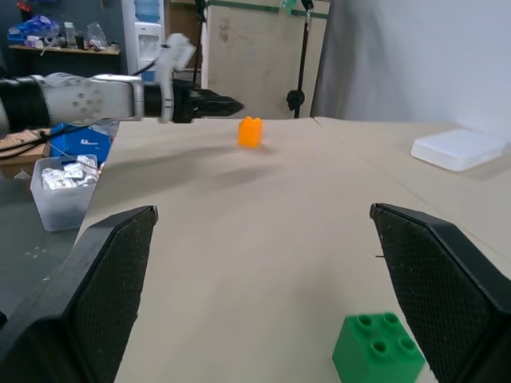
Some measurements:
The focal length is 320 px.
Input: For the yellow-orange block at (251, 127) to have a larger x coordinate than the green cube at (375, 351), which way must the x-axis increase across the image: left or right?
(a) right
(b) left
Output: (b)
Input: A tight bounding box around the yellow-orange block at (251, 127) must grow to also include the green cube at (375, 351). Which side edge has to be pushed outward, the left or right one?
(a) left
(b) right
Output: (b)
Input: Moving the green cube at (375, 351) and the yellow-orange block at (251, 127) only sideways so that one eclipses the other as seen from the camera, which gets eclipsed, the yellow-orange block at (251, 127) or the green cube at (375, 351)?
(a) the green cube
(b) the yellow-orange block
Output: (b)
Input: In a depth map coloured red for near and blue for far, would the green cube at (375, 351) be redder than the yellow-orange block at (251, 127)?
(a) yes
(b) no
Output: (a)
